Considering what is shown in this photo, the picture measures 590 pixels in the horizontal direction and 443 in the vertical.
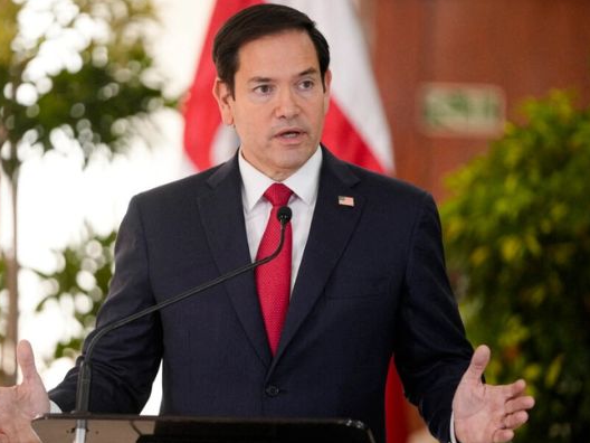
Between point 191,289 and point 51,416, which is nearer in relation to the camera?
point 51,416

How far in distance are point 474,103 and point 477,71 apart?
148 millimetres

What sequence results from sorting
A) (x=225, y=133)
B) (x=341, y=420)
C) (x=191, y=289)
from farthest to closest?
(x=225, y=133)
(x=191, y=289)
(x=341, y=420)

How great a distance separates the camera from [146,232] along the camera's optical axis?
504 centimetres

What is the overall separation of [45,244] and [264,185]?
5508 mm

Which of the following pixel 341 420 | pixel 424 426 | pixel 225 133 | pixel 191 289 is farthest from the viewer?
pixel 424 426

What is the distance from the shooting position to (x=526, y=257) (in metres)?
8.46

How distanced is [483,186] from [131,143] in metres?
1.19

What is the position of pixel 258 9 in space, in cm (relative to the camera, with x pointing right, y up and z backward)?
(-7, 41, -501)

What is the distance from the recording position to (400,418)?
819 cm

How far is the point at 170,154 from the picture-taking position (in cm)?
1122

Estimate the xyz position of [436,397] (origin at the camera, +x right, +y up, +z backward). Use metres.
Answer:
(0.25, -0.31, -4.63)

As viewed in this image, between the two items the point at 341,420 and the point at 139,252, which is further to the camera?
the point at 139,252

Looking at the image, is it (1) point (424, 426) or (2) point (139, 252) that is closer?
(2) point (139, 252)

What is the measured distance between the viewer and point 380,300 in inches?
187

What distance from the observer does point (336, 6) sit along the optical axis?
8214 mm

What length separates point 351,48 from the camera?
322 inches

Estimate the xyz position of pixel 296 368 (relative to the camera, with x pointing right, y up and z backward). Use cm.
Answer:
(0, -26, -463)

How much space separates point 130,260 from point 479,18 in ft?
22.8

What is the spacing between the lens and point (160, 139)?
9.67 m

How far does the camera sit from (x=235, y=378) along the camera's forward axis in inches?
184

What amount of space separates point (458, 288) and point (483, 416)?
488 centimetres

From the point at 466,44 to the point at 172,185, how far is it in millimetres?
6678
